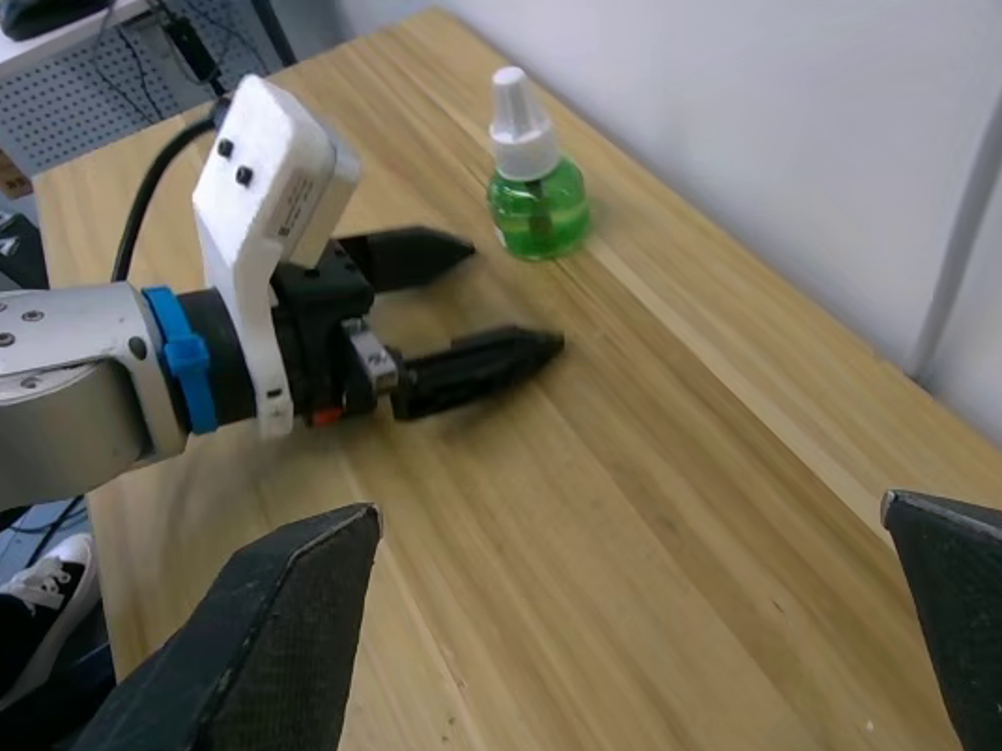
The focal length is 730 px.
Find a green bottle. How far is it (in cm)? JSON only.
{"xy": [539, 204], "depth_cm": 33.1}
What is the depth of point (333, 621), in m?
0.084
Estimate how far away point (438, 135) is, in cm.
42.9
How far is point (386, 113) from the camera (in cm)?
45.5
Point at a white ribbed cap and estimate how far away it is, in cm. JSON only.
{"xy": [522, 129], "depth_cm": 31.3}
